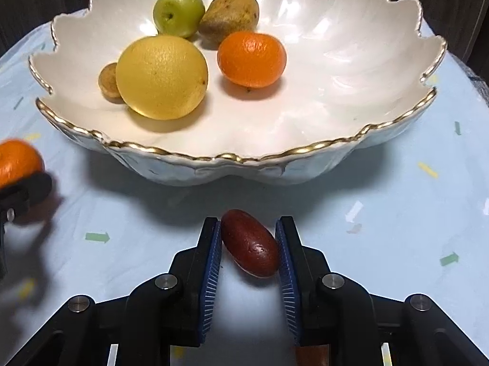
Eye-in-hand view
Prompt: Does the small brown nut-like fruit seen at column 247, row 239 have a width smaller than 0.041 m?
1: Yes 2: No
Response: 1

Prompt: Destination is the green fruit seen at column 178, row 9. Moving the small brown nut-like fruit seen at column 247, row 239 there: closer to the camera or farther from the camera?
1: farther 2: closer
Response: 1

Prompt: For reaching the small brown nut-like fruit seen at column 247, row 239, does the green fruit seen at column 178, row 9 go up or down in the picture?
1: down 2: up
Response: 1

